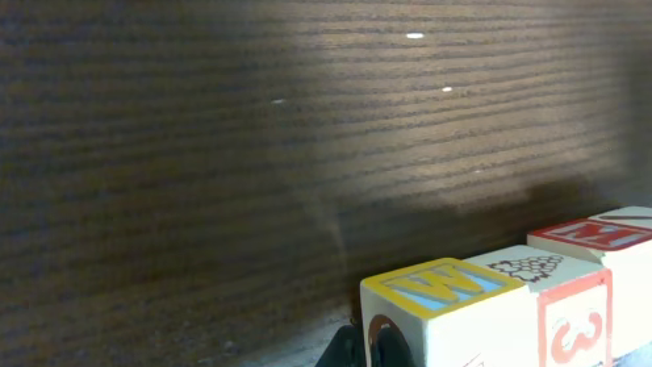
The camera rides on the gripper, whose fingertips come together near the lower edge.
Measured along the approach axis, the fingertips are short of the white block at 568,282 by 0.6 inches.
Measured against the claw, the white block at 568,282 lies right.
